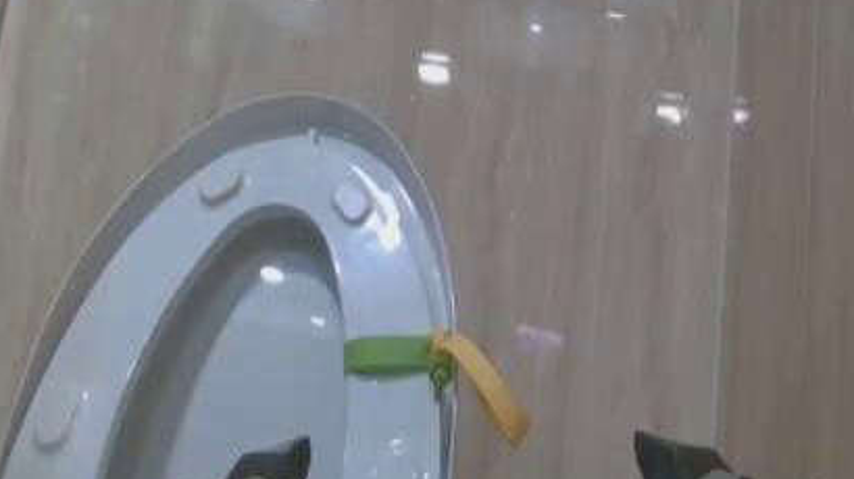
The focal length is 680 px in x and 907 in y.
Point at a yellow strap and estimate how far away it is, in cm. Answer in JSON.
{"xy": [440, 338], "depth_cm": 53.9}
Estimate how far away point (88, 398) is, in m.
0.555
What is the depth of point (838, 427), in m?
0.557
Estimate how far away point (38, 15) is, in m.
1.041
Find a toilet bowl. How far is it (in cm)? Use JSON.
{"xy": [280, 240], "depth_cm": 62.9}
